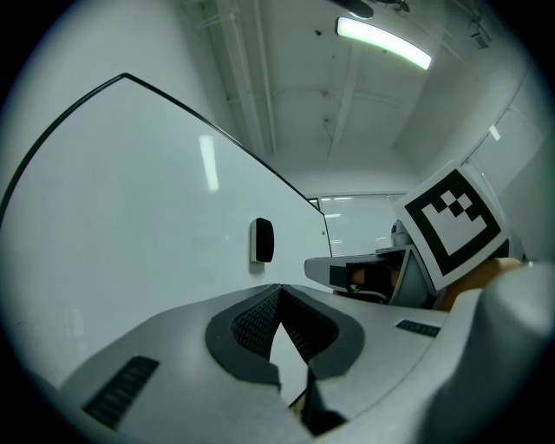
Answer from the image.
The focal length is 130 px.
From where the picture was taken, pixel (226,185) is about 316 mm away.
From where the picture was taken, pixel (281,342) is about 262 mm away.
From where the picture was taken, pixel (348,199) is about 1942 mm away.
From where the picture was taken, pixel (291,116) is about 1887 mm away.
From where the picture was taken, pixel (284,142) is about 2379 mm away.
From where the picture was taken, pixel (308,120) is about 1955 mm away.
